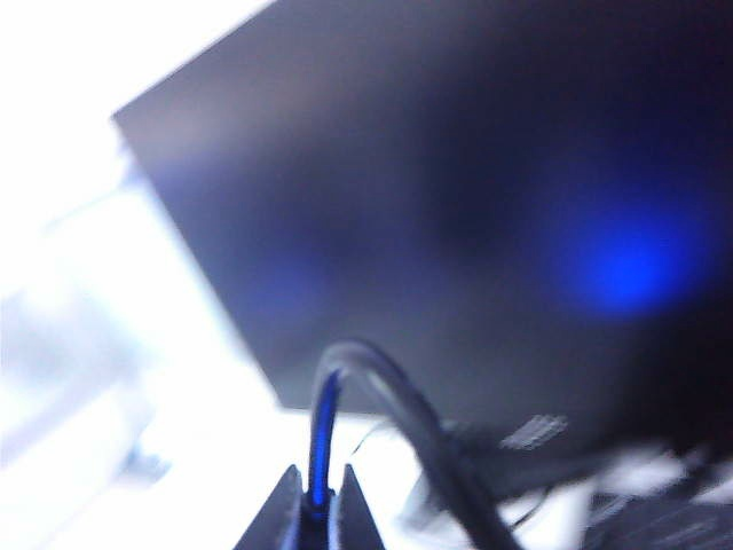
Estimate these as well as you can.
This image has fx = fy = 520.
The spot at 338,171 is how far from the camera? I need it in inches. 12.9
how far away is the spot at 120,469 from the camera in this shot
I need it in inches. 32.4
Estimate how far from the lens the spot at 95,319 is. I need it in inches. 31.7
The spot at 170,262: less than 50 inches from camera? Yes
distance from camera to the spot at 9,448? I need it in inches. 28.0
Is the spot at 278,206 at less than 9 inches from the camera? No
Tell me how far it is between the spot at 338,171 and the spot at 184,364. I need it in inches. 20.6
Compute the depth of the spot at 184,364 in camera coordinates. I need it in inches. 29.4
